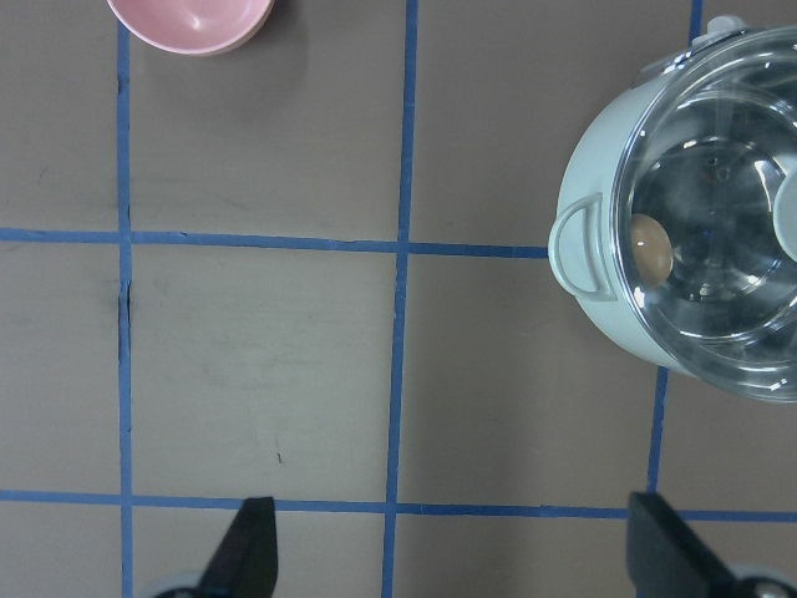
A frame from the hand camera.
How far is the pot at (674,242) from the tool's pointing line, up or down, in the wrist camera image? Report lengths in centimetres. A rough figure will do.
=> 7 cm up
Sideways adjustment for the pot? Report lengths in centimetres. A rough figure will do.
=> 21 cm to the right
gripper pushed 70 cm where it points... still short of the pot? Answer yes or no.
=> no
